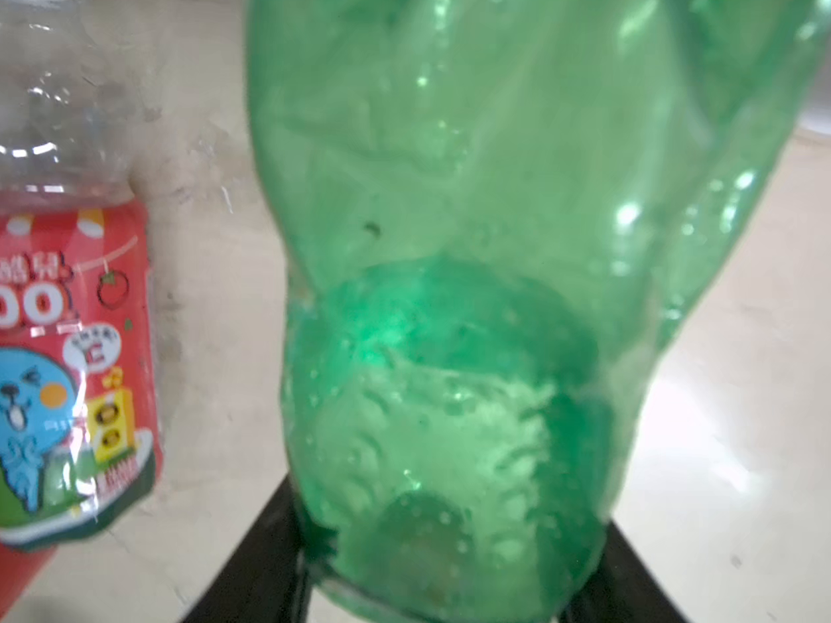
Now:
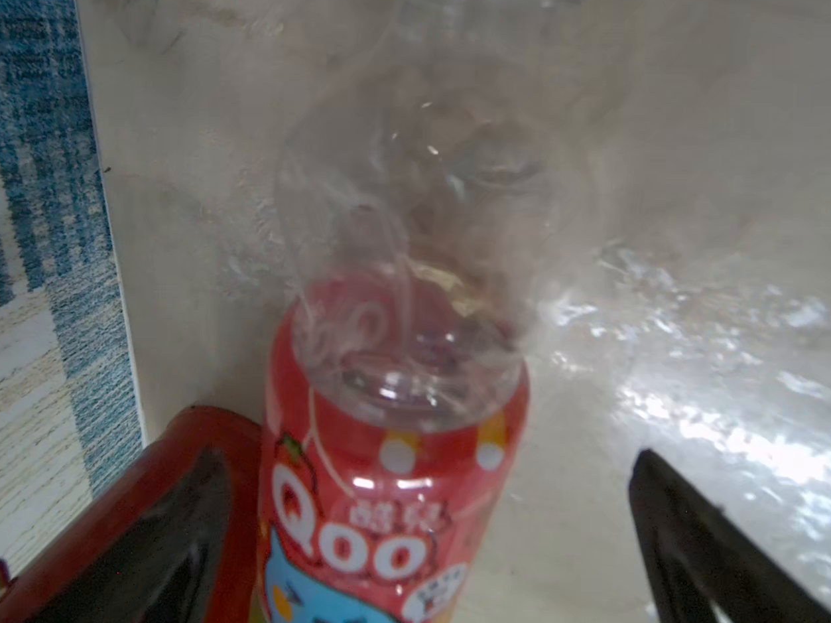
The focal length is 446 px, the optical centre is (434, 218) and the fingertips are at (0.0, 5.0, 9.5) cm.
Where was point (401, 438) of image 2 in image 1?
[20, 216]
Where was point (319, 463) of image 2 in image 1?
out of view
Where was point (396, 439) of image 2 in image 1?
[16, 217]
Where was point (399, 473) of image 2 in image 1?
[21, 234]
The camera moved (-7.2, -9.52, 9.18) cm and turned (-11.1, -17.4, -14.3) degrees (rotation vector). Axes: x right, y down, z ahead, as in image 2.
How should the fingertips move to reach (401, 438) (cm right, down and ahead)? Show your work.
Match in image 1: (20, 216)
Lens distortion: small
Corrected for the turn = (20, 216) rotated by (11.1, 17.4, 14.3) degrees = (231, 65)
Disparity in y = 65 − 438 = -373 px
Pixels from centre = 65 − 218 = -153 px
Depth = (focal length × move down − pixels from centre × move ahead) / disparity = (446 × (-9.52) − (-153) × 9.18) / (-373) = (-4245.92 − (-1404.54)) / (-373) = -2841.38 / (-373) = 7.6 cm
Right of the camera ≈ -0.6 cm
Down from the camera ≈ 3.5 cm
Offset = (right, down, depth) − fingertips = (-0.6, 3.5, 7.6) − (0.0, 5.0, 9.5) = (-0.6, -1.5, -1.9) cm
If I closed now, would that point be between the fingertips? no
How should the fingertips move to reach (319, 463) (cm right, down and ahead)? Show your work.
Match in image 1: out of view, so can't triangulate
Depth ≈ 8.3 cm
Right of the camera ≈ -2.1 cm
Down from the camera ≈ 4.3 cm
Offset = (right, down, depth) − fingertips = (-2.1, 4.3, 8.3) − (0.0, 5.0, 9.5) = (-2.1, -0.7, -1.2) cm
If I closed now, would that point be between the fingertips? maybe
